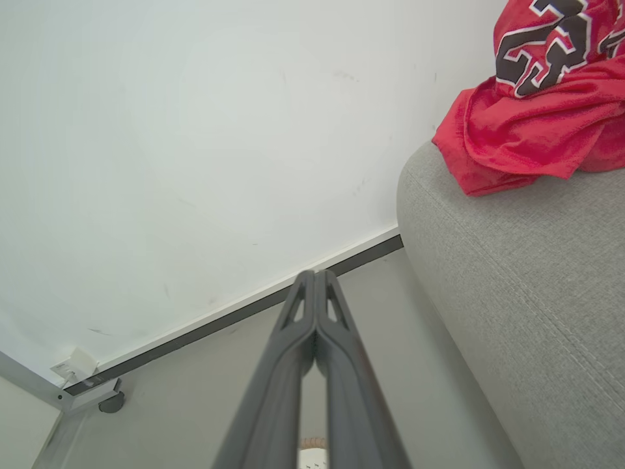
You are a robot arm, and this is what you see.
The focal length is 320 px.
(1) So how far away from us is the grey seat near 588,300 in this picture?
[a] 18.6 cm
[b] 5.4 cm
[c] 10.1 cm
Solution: a
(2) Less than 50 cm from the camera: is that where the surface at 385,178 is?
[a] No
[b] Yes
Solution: a
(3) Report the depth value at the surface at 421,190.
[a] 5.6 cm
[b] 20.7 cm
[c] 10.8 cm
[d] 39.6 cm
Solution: d
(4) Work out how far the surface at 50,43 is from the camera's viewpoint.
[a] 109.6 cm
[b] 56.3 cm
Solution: b
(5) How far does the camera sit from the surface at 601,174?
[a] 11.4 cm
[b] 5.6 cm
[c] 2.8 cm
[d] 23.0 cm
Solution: d
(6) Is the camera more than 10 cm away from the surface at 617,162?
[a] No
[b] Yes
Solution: b
